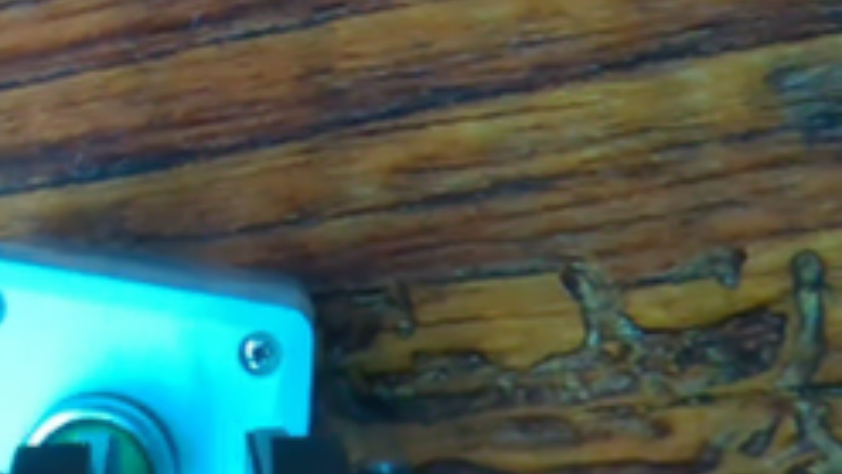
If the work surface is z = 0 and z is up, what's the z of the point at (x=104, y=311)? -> Its height is 7.7cm.
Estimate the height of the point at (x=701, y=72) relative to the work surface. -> It's 0.0cm up.
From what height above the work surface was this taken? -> It's 36.4cm up.
